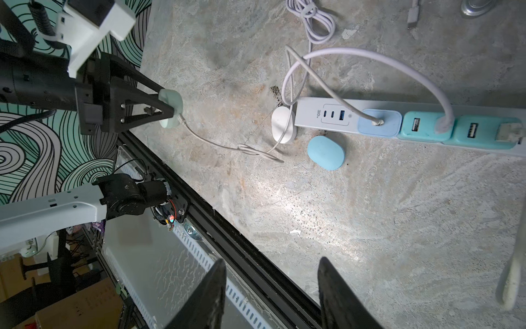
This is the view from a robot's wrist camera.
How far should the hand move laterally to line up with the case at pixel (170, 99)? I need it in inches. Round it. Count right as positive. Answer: -6
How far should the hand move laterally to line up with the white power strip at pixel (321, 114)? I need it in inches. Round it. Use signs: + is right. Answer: 3
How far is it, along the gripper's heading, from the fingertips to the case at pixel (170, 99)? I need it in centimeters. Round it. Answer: 23
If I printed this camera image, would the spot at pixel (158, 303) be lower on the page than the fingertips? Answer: yes
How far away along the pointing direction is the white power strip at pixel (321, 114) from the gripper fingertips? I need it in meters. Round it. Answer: 0.21
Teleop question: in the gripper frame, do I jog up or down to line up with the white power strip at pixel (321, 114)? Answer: up
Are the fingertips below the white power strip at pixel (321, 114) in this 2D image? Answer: yes
